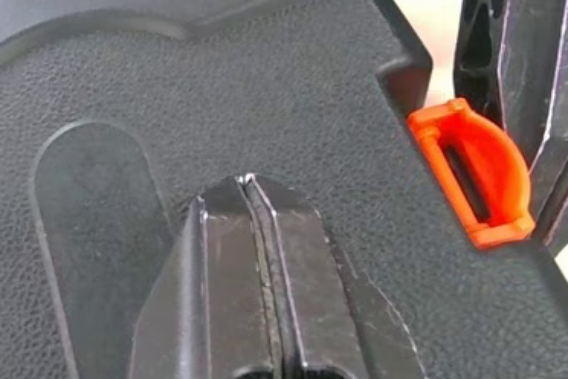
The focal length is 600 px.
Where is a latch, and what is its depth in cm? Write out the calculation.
Location: (472, 173)
Endpoints: (443, 102), (520, 241)
Size in pixels = √((520 - 443)² + (241 - 102)²) = 159 px
Actual size ≈ 2.8 cm
Depth = focal length · actual size / size in pixels = 600 · 2.8 / 159 = 10.6 cm
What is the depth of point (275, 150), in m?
0.11
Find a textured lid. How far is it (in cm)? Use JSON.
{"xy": [14, 104], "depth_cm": 11.6}
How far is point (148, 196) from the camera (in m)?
0.11
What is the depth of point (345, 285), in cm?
7.0
